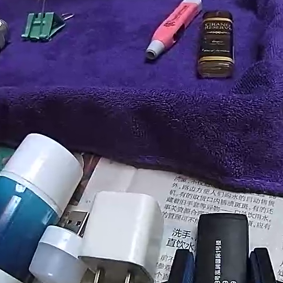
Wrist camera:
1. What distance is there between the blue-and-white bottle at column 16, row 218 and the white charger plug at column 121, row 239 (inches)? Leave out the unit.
1.8
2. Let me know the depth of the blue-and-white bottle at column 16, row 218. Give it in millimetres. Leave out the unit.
122
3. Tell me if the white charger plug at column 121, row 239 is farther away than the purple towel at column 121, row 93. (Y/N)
N
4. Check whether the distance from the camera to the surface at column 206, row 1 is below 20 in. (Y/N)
Y
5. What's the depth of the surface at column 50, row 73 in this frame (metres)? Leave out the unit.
0.240
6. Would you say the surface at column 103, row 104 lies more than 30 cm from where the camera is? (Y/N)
N
